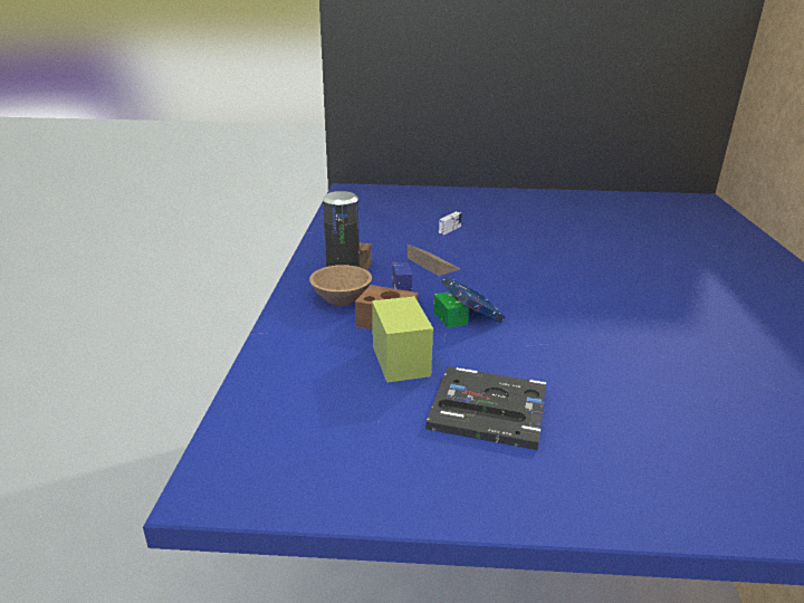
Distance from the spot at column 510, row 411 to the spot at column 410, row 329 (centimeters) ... 14.3 centimetres
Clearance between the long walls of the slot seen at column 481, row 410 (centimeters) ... 1.8 centimetres
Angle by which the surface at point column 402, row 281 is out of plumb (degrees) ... 0 degrees
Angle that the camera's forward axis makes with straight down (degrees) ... 62 degrees
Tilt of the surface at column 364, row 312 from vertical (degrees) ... 0 degrees
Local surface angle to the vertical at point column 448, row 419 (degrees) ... 89 degrees
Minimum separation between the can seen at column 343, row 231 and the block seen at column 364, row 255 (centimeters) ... 0.9 centimetres
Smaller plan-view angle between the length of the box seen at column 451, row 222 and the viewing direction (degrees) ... 37 degrees
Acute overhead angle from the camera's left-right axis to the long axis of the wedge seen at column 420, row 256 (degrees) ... 54 degrees
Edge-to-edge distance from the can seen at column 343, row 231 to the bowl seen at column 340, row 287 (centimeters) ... 0.9 centimetres
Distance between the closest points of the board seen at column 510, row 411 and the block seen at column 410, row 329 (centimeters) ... 1.7 centimetres
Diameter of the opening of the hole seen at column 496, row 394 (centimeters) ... 2.9 centimetres
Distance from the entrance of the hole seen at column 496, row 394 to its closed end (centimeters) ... 0.4 centimetres
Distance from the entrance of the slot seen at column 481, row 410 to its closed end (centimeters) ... 0.9 centimetres
